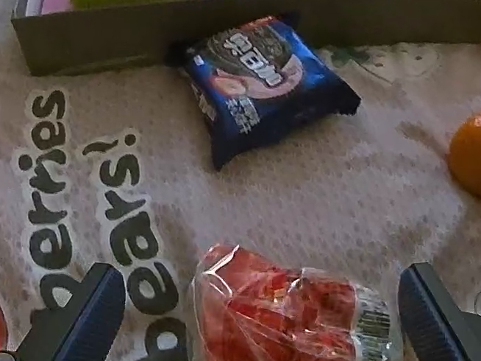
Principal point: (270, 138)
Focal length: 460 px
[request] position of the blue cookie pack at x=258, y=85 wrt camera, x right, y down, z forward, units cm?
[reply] (-0.3, -2.7, 18.8)
